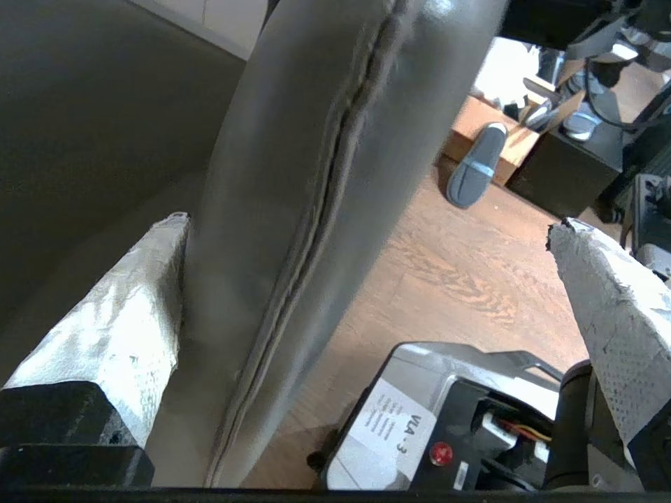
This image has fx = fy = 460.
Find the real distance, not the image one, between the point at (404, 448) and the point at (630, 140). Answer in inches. 56 inches
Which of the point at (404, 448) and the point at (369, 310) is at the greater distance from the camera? the point at (369, 310)
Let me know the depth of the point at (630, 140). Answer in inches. 60 inches
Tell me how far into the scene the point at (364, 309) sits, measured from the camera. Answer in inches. 41 inches
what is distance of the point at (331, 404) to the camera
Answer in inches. 34 inches
